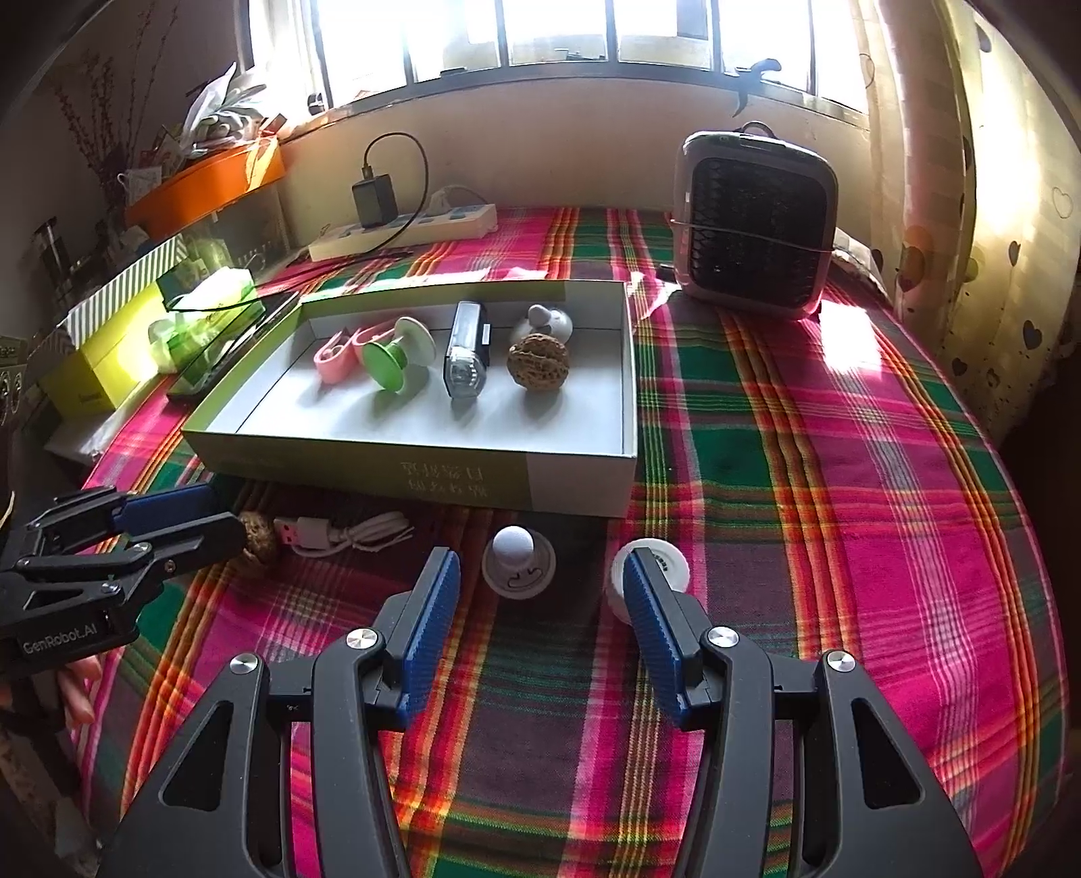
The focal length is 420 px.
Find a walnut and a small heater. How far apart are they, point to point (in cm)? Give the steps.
Walnut: at (538, 360), depth ≈ 20.1 cm
Small heater: at (756, 202), depth ≈ 20.6 cm
Gap across the image ≈ 18.3 cm
Depth gap = 20.6 - 20.1 = 0.5 cm
Straight-line distance = √(gap across the image² + depth gap²) = √(18.3² + 0.5²) = 18.3 cm
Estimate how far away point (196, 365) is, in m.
0.300
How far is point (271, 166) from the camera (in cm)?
40.9
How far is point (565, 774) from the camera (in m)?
0.100
